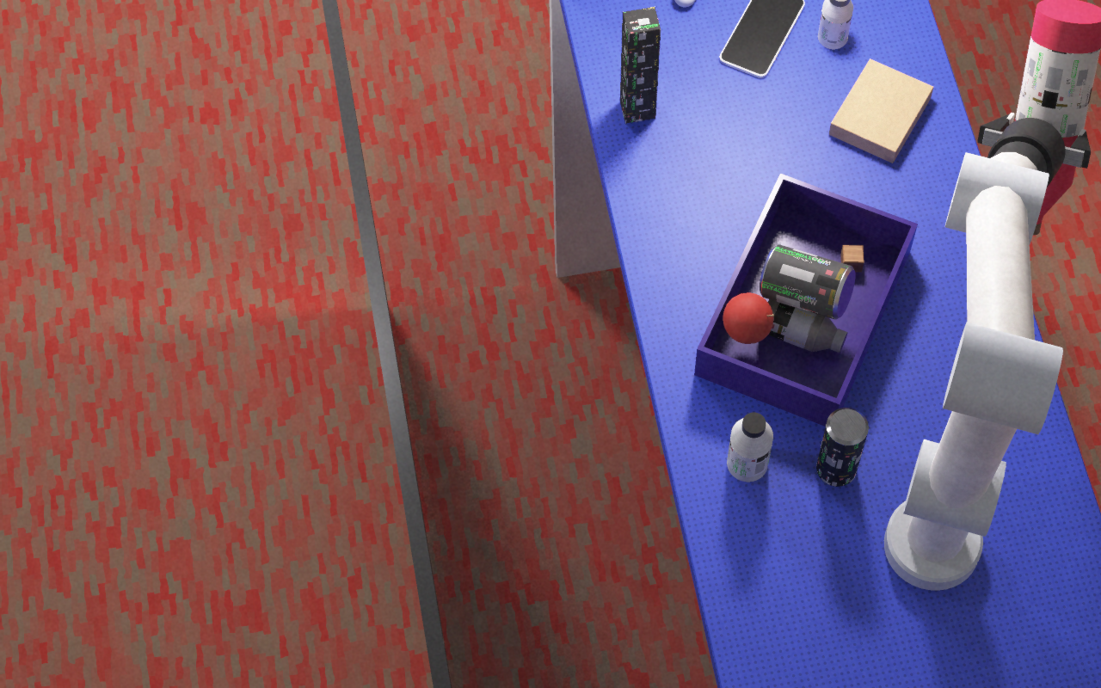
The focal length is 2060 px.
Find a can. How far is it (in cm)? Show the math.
Pixel: (842, 446)
Edges: (822, 442), (862, 452)
Size in the image = √((862 - 822)² + (452 - 442)²) = 41 px
Physical size ≈ 5.2 cm
Distance = focal length · physical size / size in the image = 2060 · 5.2 / 41 = 261.3 cm
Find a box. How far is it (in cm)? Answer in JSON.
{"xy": [639, 64], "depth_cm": 285.1}
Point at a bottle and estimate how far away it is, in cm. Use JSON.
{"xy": [1061, 77], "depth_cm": 260.8}
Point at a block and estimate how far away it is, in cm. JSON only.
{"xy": [853, 256], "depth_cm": 282.7}
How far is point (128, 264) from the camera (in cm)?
390.2
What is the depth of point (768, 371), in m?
2.69
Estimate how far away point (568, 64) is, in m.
3.28
